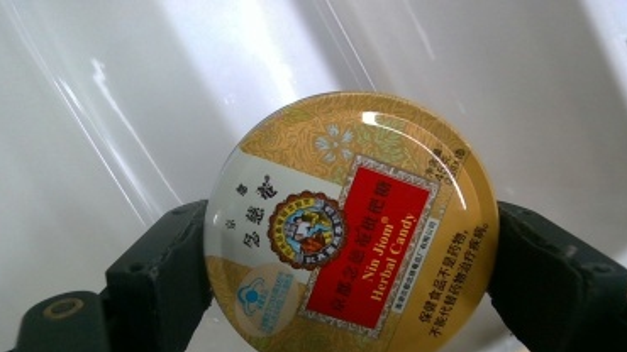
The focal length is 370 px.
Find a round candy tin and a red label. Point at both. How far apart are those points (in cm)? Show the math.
Round candy tin: at (349, 229), depth ≈ 7.6 cm
Red label: at (385, 203), depth ≈ 7.5 cm
Difference in the image plane ≈ 0.9 cm
Depth difference = 7.6 - 7.5 = 0.1 cm
Total distance = √(difference in the image plane² + depth difference²) = √(0.9² + 0.1²) = 0.9 cm
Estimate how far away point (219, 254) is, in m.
0.078
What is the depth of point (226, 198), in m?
0.076
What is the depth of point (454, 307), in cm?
8.0
